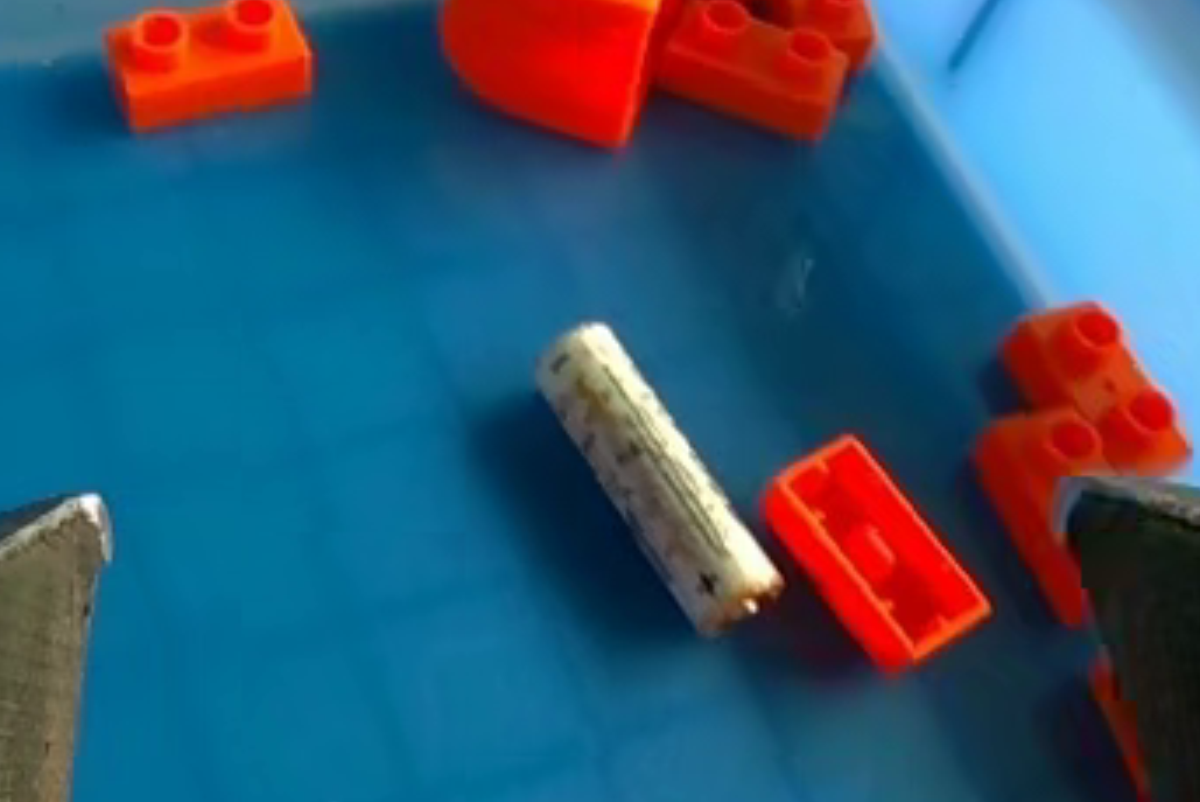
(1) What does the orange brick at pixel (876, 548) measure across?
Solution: Approximately 1.7cm.
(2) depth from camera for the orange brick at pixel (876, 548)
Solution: It's about 18.3cm away.
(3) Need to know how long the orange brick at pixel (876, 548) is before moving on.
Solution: Around 3.0cm, longest side.
